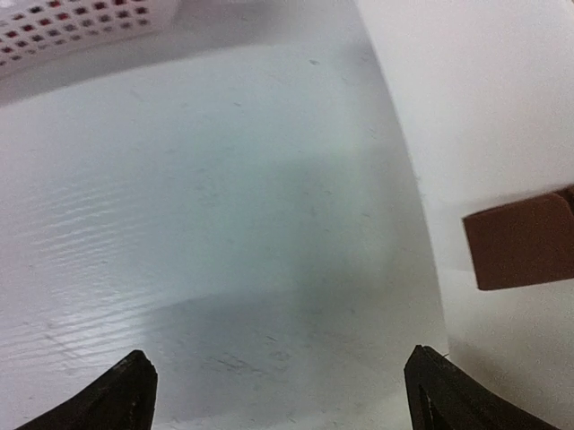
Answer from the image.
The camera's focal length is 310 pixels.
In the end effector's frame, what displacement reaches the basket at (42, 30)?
13.2 cm left, 13.0 cm up and 8.4 cm forward
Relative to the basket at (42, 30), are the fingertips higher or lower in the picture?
Lower
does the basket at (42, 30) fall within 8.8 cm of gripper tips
No
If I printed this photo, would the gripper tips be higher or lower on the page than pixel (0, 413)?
Higher
